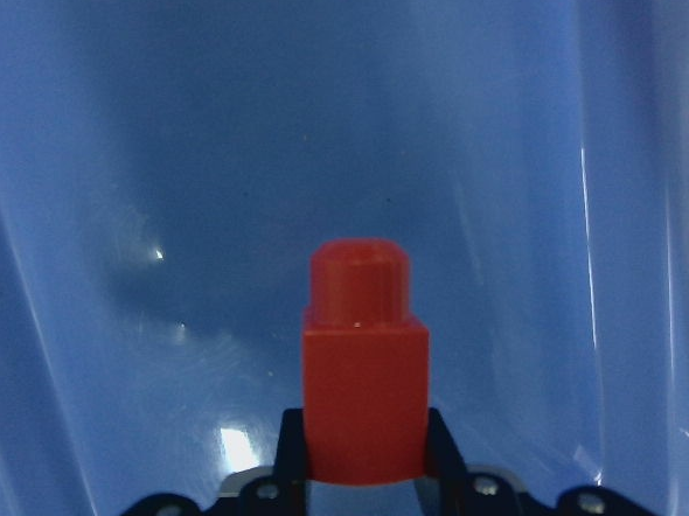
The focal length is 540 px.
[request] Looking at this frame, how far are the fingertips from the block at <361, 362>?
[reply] 3.4 centimeters
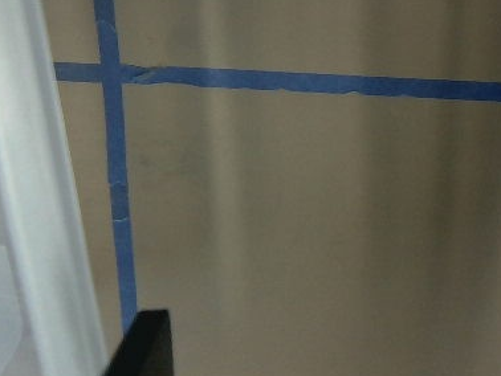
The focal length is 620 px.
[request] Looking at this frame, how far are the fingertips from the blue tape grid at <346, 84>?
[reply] 15.8 centimeters
